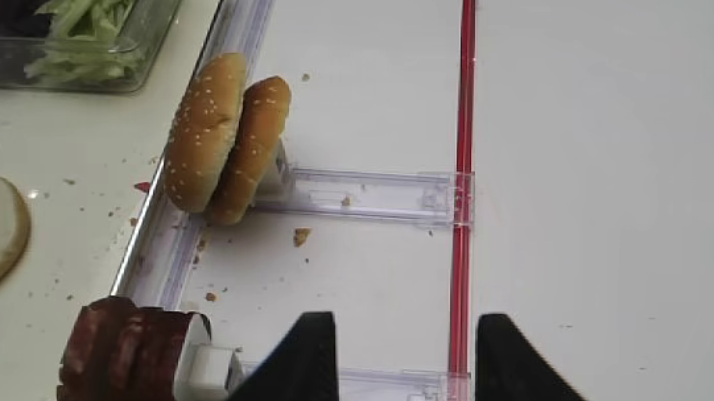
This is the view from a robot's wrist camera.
(1) my fingertips and the tray located at column 77, row 152: how far apart?
Solution: roughly 38.2 centimeters
